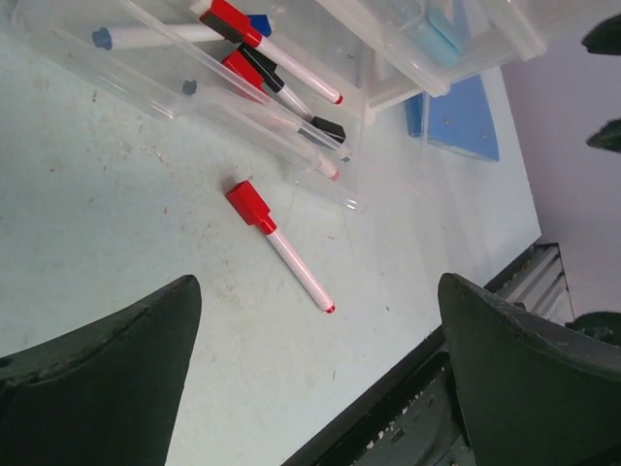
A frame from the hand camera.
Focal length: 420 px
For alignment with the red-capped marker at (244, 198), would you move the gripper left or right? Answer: Left.
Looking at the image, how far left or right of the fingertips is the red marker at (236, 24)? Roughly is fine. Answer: Left 4 centimeters.
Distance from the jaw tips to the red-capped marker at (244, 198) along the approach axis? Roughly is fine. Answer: Around 9 centimeters.
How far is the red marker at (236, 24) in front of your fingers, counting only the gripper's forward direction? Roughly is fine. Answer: Around 15 centimeters.
